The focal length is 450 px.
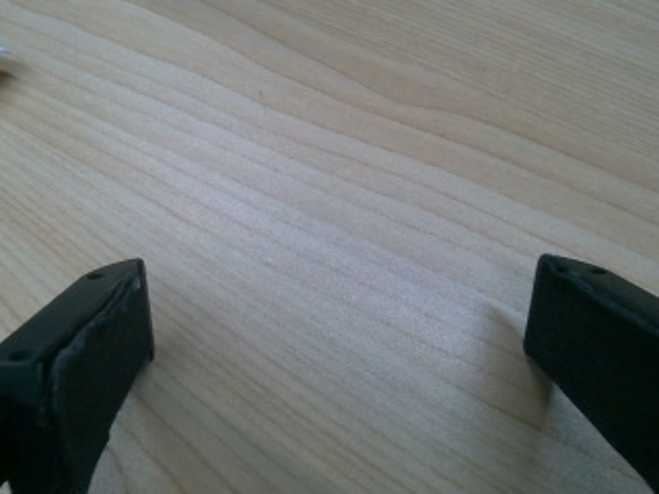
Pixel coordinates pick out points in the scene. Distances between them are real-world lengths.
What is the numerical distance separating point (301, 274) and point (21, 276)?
6.8 centimetres

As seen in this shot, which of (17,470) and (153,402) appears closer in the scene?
(17,470)

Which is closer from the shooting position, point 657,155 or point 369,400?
point 369,400

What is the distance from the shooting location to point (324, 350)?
10.1 cm

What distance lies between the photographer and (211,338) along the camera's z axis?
0.100m

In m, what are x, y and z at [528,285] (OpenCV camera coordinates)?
(0.048, 0.009, 0.112)

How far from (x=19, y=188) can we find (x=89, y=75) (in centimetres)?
4.5

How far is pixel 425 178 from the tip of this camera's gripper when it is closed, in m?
0.037

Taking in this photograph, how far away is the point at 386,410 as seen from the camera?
9.6 cm

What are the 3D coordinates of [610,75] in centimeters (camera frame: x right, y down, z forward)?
(9.0, -5.5, 14.9)

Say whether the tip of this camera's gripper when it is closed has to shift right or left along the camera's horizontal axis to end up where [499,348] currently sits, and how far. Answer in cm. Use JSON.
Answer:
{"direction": "right", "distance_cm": 3.7}

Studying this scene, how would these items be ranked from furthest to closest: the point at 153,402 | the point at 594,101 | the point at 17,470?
the point at 594,101
the point at 153,402
the point at 17,470

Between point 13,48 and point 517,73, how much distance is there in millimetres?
165

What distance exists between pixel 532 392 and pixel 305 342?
0.051m

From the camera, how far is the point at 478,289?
0.110 meters

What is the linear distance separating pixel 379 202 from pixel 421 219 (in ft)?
0.038

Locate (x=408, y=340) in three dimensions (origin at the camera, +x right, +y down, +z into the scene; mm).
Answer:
(18, 21, 103)

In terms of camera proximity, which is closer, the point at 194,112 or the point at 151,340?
the point at 151,340

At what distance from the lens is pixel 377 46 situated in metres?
0.149

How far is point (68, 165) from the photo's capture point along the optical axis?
120mm

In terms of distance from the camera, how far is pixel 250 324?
0.103m

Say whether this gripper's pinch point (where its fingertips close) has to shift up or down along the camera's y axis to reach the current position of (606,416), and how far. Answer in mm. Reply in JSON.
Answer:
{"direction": "down", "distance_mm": 20}

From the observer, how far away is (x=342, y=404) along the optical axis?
0.096 meters

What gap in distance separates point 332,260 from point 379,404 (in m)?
0.035

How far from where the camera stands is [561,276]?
0.080 m

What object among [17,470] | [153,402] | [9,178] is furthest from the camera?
[9,178]

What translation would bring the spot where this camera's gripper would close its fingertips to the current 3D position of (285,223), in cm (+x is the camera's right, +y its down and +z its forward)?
(-1.3, -1.3, 0.3)
